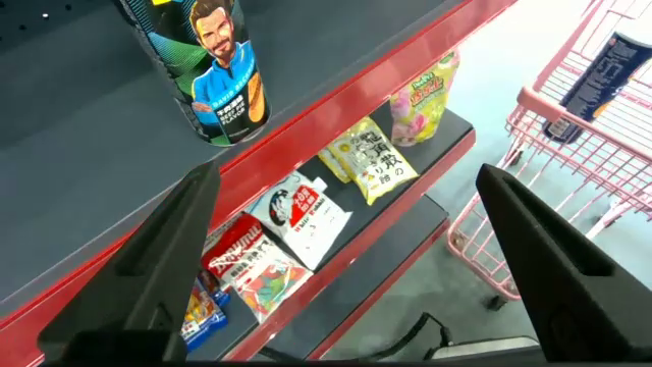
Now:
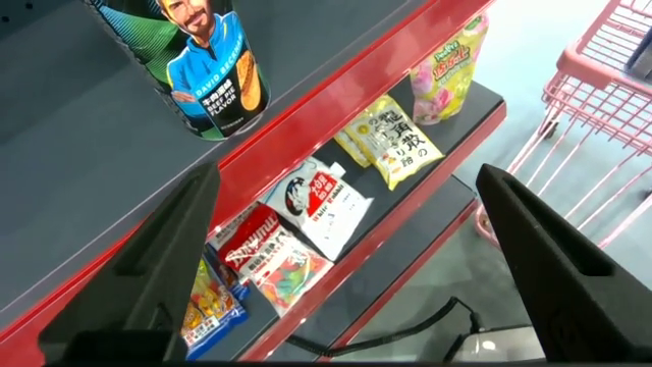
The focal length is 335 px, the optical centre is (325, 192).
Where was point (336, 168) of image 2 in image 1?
[318, 183]
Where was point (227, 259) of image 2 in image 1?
[210, 265]
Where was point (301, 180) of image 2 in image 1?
[284, 193]
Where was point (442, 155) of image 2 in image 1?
[417, 174]
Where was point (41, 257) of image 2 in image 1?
[59, 243]
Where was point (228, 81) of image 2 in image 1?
[240, 96]
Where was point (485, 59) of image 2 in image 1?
[456, 90]
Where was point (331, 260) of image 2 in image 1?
[311, 269]
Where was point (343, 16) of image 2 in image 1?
[336, 47]
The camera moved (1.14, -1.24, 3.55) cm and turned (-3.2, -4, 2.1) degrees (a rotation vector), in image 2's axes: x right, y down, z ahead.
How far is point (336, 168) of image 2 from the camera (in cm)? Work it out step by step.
Match in image 1: (318, 183)
Lens distortion: small
Corrected for the turn = (318, 183) rotated by (3.2, 4, -2.1) degrees = (341, 164)
Shift in x = 341 - 336 = 5 px, too small to triangulate
Depth by eye ≈ 63.9 cm
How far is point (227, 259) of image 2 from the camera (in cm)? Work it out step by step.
Match in image 1: (210, 265)
Lens distortion: small
Corrected for the turn = (210, 265) rotated by (3.2, 4, -2.1) degrees = (239, 248)
Shift in x = 239 - 227 = 12 px
Pixels from centre = 239 - 325 = -86 px
Depth = (focal length * move right - pixels from centre * move ahead) / shift = (335 * 1.14 - (-86) * 3.55) / 12 = (381.9 - (-305.3)) / 12 = 687.2 / 12 = 57.3 cm
